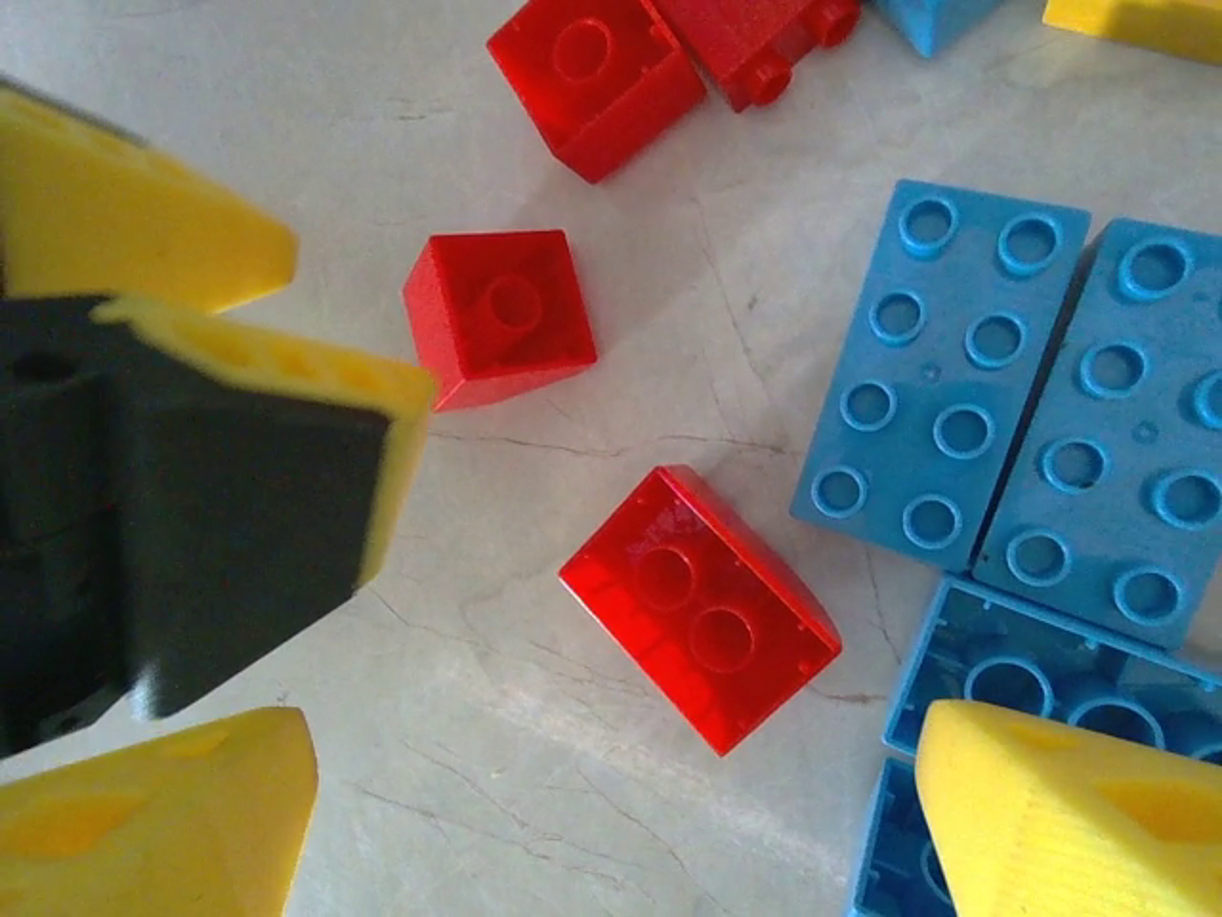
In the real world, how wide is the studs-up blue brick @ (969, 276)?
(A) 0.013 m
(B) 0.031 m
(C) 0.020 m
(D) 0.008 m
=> B
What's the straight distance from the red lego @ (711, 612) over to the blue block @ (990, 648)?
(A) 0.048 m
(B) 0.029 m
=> A
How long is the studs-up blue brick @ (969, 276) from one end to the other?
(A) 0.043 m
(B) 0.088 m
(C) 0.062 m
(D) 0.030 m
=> C
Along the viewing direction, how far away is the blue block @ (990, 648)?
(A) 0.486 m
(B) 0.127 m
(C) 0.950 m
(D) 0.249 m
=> B
